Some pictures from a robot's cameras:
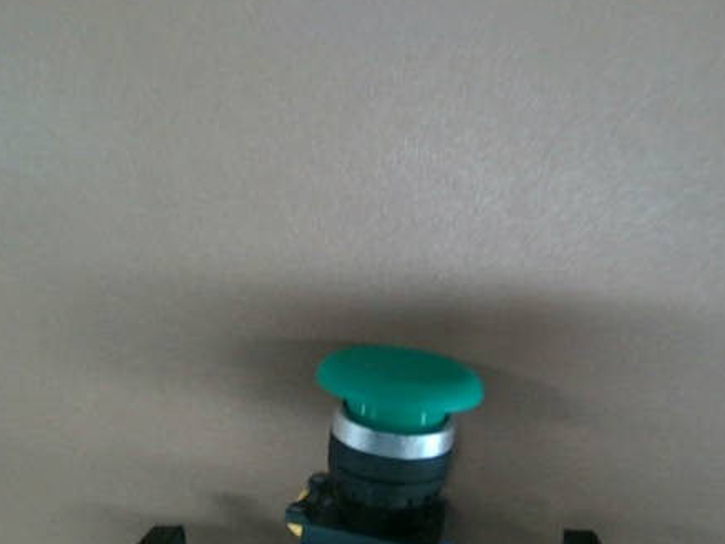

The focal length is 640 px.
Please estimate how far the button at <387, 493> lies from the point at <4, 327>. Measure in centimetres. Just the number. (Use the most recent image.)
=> 12.0
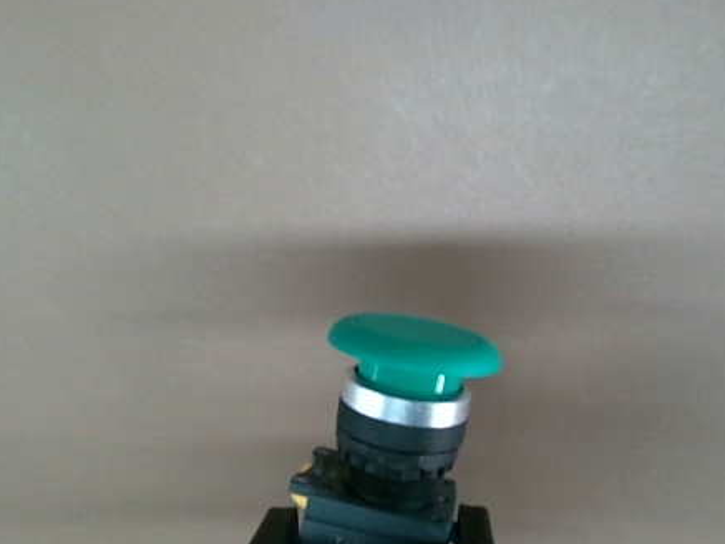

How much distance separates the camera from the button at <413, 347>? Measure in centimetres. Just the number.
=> 14.2
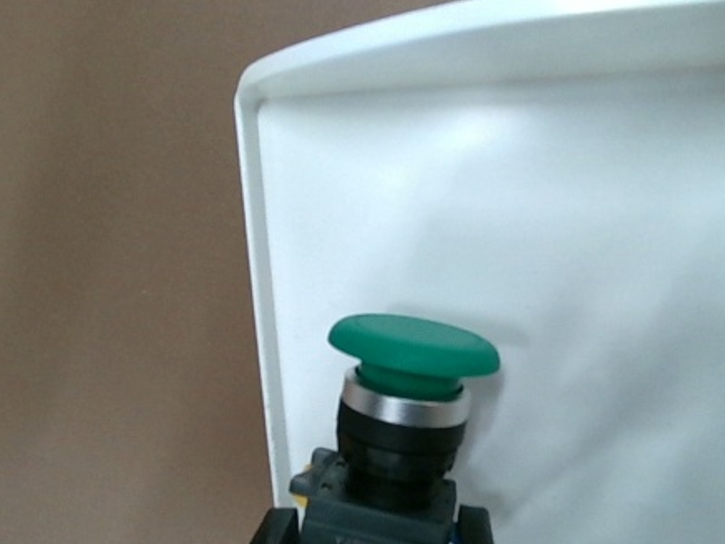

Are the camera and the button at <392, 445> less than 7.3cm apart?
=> Nope.
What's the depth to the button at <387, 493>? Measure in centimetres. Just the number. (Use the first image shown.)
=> 14.5
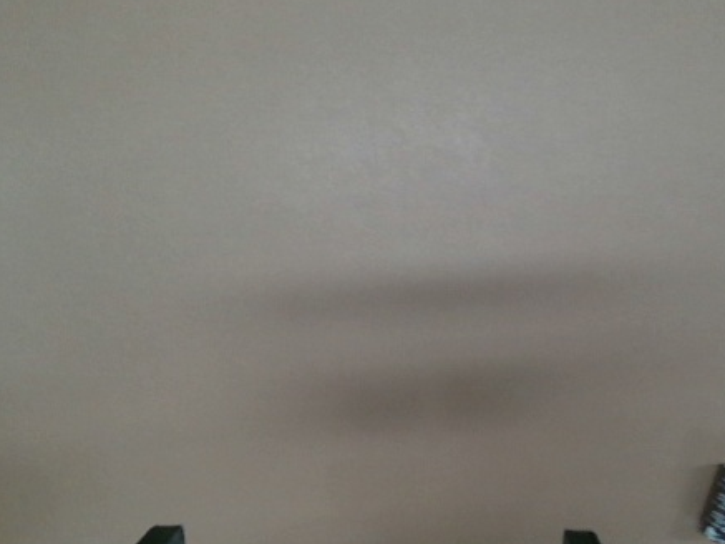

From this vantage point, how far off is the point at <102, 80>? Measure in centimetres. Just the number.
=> 53.1
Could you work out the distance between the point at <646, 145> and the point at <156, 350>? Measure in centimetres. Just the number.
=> 42.9
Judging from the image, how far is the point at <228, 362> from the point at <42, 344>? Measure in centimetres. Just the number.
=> 15.8
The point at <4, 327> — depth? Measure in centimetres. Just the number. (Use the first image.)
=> 18.9
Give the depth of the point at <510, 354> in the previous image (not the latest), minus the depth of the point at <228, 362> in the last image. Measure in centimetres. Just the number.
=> -36.3
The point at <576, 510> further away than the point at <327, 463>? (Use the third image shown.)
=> Yep.
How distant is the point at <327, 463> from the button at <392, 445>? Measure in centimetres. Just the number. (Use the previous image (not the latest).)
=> 2.3
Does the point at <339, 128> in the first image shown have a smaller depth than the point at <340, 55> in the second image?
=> Yep.
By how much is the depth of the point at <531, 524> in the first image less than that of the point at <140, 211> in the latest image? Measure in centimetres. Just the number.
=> 37.5
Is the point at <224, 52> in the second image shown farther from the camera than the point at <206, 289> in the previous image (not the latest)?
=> Nope.
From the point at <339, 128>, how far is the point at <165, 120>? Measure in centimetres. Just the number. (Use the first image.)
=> 4.7
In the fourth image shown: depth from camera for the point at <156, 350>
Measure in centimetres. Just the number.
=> 54.9
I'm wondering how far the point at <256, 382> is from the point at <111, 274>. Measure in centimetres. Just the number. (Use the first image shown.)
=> 5.0
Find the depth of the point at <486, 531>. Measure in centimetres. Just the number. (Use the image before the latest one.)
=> 13.9
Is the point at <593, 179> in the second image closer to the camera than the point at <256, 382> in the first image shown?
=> Nope.
